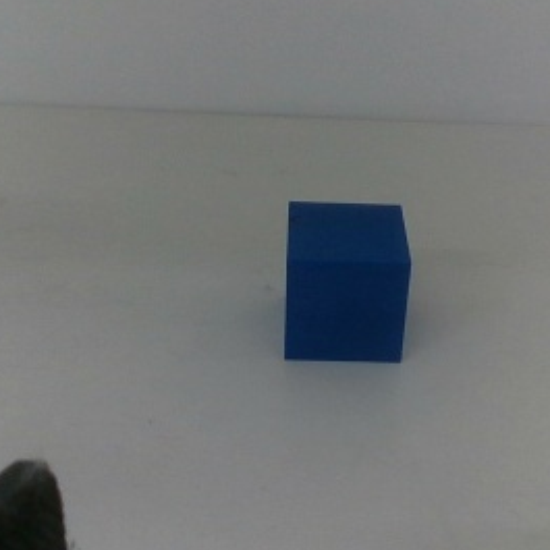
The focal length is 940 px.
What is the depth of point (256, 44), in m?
0.62
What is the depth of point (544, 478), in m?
0.34
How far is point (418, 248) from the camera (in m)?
0.49
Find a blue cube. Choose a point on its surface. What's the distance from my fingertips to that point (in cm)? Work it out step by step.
Where the fingertips would meet: at (347, 532), depth ≈ 11.9 cm
Blue cube: at (347, 262), depth ≈ 37.5 cm
Forward = object depth − fingertip depth = 37.5 − 11.9 = 25.6 cm
Right of the fingertips ≈ 1.6 cm
Down from the fingertips ≈ -3.9 cm
Straight-line distance = √(forward² + right² + down²) = √(25.6² + 1.6² + (-3.9)²) = 25.9 cm
